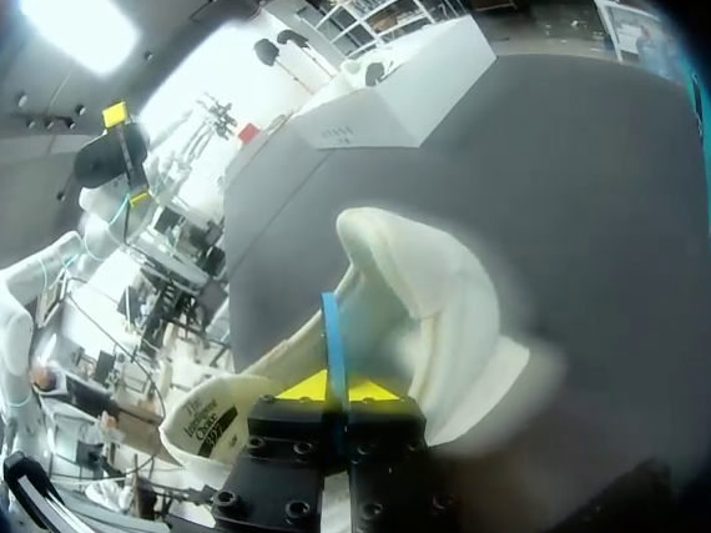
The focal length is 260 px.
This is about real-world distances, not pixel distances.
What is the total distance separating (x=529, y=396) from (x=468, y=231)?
136 mm

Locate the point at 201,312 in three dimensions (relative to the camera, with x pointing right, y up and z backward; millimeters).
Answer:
(-1199, -353, -1785)

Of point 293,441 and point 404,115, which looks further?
point 404,115

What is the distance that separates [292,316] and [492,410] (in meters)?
0.238

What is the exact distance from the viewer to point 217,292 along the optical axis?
1751 mm

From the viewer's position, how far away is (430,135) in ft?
1.017

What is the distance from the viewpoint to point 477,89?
0.299m

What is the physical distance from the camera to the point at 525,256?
15.8 cm

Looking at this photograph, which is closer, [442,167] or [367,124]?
[442,167]

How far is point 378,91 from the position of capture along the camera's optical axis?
25.8 centimetres

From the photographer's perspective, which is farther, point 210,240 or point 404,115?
point 210,240

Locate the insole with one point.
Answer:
(336, 331)

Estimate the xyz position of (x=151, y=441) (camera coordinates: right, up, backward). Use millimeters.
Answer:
(-1329, -1142, -1044)

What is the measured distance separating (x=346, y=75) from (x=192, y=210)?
3.529m

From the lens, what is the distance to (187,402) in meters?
0.100

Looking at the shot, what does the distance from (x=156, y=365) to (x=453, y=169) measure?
524.6 cm

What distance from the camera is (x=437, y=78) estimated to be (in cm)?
28.1

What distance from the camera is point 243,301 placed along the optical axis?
419 mm
